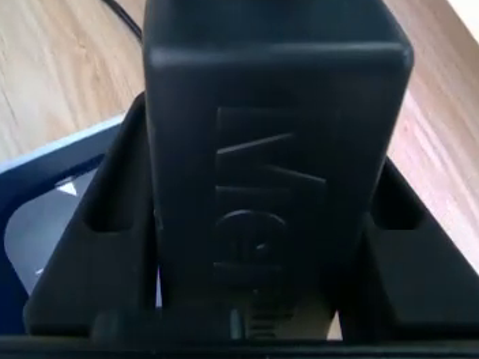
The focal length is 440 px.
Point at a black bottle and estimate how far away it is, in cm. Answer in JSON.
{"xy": [278, 49], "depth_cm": 5.8}
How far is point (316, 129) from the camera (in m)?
0.063
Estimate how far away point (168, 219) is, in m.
0.073
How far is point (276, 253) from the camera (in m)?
0.078
